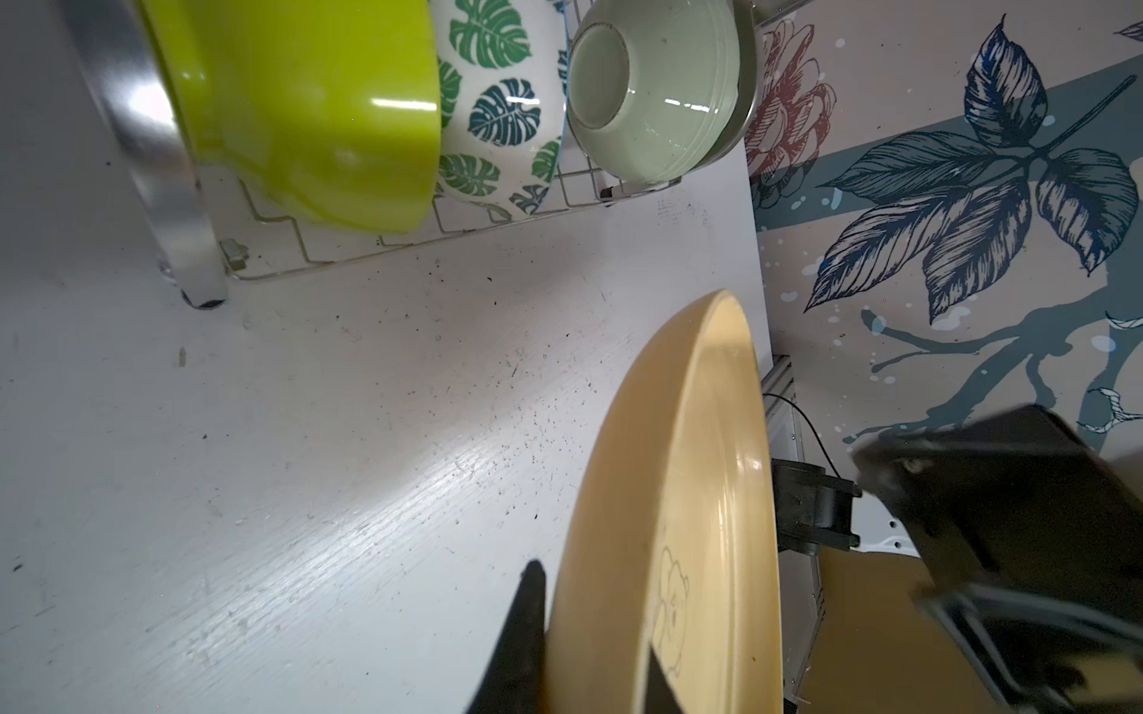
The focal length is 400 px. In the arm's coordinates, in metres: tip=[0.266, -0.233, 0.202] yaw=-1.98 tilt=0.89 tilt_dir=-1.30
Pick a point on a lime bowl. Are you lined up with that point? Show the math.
Lime bowl: pixel (296, 105)
Going straight down, the gripper lands at: (335, 454)
Gap right in the image ≈ -0.045 m
Gap up in the image ≈ 0.114 m
Image right, in the arm's axes = (cos(yaw), sin(yaw)) = (cos(-1.98), sin(-1.98)) = (-0.398, -0.917)
Image up, in the arm's axes = (-sin(yaw), cos(yaw)) = (0.917, -0.398)
Move = gap right · image right + gap up · image up = -0.045 · (-0.398, -0.917) + 0.114 · (0.917, -0.398) = (0.122, -0.004) m
Goal = tip + move = (0.266, -0.233) + (0.122, -0.004) = (0.388, -0.237) m
Distance to move = √(0.122² + (-0.004)²) = 0.122 m
Lined up (within 0.02 m)? 0.122 ≥ 0.02, so no
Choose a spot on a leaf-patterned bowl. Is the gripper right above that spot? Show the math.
Leaf-patterned bowl: pixel (500, 105)
Going straight down, the gripper lands at: (335, 454)
Gap right in the image ≈ 0.015 m
Gap up in the image ≈ 0.135 m
Image right, in the arm's axes = (cos(yaw), sin(yaw)) = (cos(-1.98), sin(-1.98)) = (-0.398, -0.917)
Image up, in the arm's axes = (-sin(yaw), cos(yaw)) = (0.917, -0.398)
Move = gap right · image right + gap up · image up = 0.015 · (-0.398, -0.917) + 0.135 · (0.917, -0.398) = (0.118, -0.067) m
Goal = tip + move = (0.266, -0.233) + (0.118, -0.067) = (0.384, -0.300) m
Distance to move = √(0.118² + (-0.067)²) = 0.136 m
Lined up (within 0.02 m)? 0.136 ≥ 0.02, so no
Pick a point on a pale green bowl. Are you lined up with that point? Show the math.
Pale green bowl: pixel (655, 93)
Going straight down, the gripper lands at: (335, 454)
Gap right in the image ≈ 0.123 m
Gap up in the image ≈ 0.189 m
Image right, in the arm's axes = (cos(yaw), sin(yaw)) = (cos(-1.98), sin(-1.98)) = (-0.398, -0.917)
Image up, in the arm's axes = (-sin(yaw), cos(yaw)) = (0.917, -0.398)
Move = gap right · image right + gap up · image up = 0.123 · (-0.398, -0.917) + 0.189 · (0.917, -0.398) = (0.124, -0.188) m
Goal = tip + move = (0.266, -0.233) + (0.124, -0.188) = (0.390, -0.421) m
Distance to move = √(0.124² + (-0.188)²) = 0.225 m
Lined up (within 0.02 m)? 0.225 ≥ 0.02, so no
